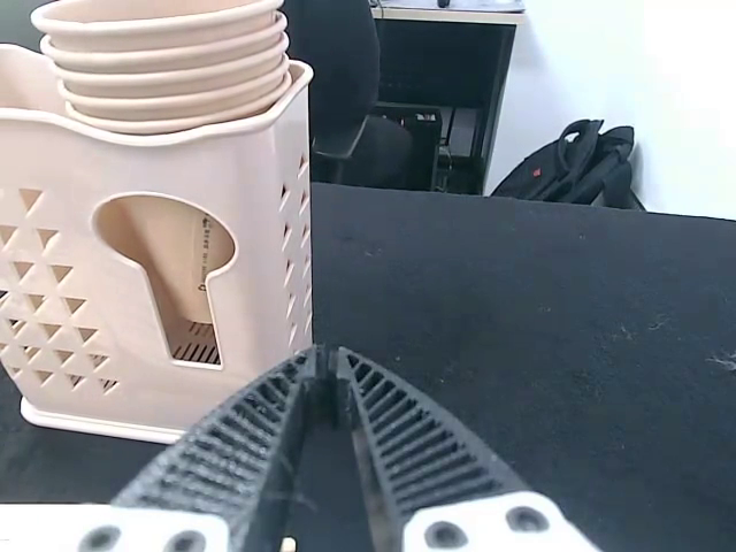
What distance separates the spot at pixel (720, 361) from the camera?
~29.2 cm
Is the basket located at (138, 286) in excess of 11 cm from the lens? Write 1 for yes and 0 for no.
1
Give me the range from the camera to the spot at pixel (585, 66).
~160.1 cm
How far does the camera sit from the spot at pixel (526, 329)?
~31.2 cm
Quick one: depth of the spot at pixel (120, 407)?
~24.6 cm
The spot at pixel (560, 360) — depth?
~29.0 cm
